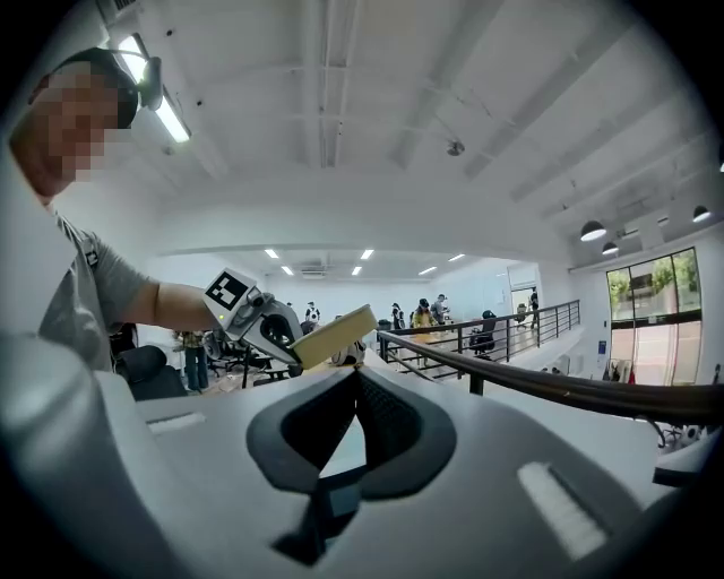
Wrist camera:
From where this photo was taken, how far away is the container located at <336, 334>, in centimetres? The camera is 26.8 centimetres from the container located at <336, 334>.
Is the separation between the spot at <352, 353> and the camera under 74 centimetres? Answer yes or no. No.
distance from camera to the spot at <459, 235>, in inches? Estimated at 103.8 inches.
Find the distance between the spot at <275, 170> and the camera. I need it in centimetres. Close to 229.4 centimetres.
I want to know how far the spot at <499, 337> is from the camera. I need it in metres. 2.772 metres, roughly.
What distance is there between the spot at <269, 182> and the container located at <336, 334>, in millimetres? About 2940 millimetres apart.
